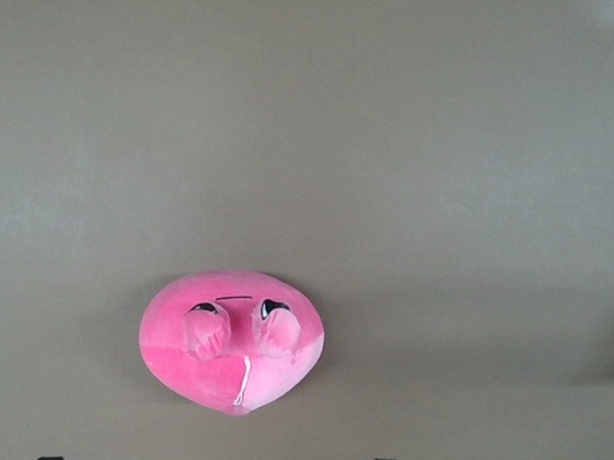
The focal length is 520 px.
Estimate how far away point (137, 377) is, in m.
0.623
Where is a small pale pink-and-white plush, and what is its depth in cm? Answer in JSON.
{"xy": [230, 338], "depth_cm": 45.6}
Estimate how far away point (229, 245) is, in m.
0.611
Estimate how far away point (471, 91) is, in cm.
60.2
